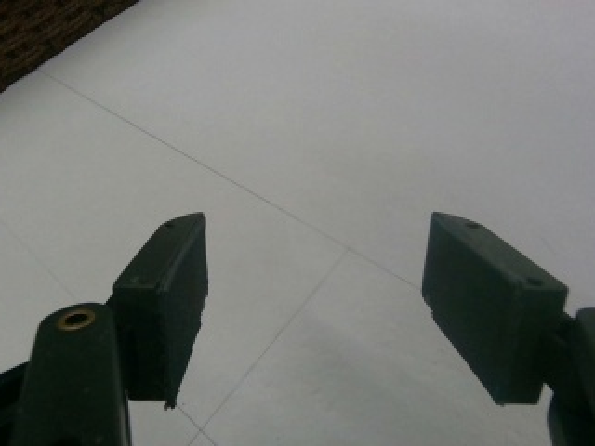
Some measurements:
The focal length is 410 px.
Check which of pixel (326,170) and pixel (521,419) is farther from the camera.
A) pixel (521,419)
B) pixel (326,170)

B

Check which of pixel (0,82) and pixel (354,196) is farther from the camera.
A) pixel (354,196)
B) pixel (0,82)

B

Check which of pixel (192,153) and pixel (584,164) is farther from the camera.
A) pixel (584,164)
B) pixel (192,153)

B

